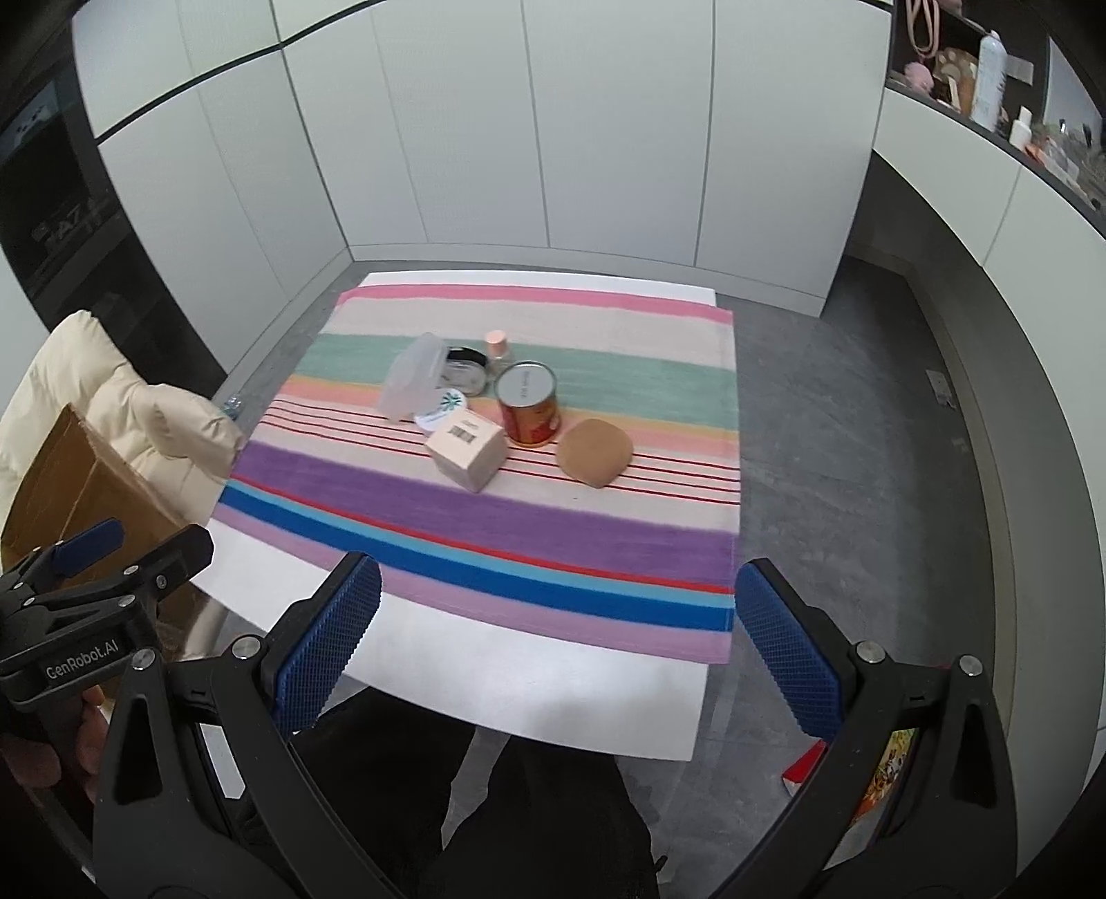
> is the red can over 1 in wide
yes
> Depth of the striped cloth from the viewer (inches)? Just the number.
13.0
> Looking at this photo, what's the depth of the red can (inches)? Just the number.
14.6
